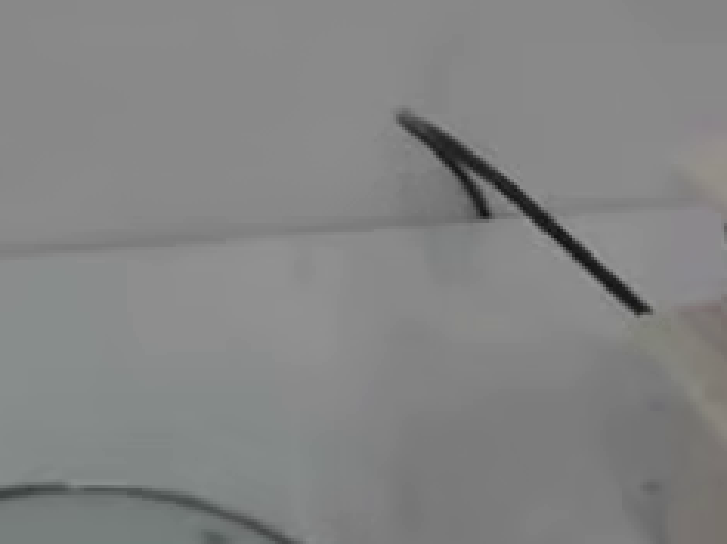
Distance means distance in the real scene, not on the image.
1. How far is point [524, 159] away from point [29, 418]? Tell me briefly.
The distance of point [524, 159] from point [29, 418] is about 369 mm.
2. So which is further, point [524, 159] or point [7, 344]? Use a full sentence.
Of point [524, 159] and point [7, 344], the one with the larger depth is point [524, 159].
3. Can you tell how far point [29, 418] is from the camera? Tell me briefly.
Along the camera's viewing axis, point [29, 418] is 484 mm out.
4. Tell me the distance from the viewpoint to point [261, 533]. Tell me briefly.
Looking through the camera, point [261, 533] is about 419 mm away.
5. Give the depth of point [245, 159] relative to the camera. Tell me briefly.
The range from the camera to point [245, 159] is 643 mm.
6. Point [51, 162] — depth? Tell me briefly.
The range from the camera to point [51, 162] is 609 mm.
